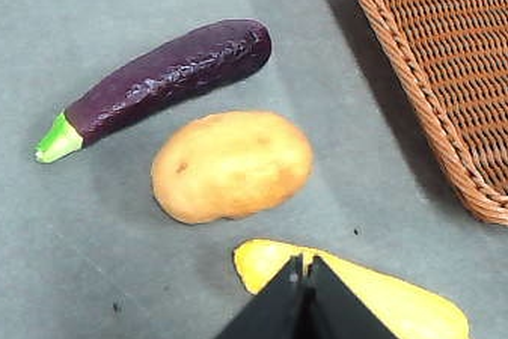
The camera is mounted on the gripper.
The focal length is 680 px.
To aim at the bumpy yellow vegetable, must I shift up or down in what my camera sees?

That's a move down.

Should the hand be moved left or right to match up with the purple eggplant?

Looks like left.

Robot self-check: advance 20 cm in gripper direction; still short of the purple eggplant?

Yes.

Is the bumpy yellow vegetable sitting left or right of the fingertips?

My answer: right.

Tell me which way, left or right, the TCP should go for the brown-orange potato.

From what I can see, left.

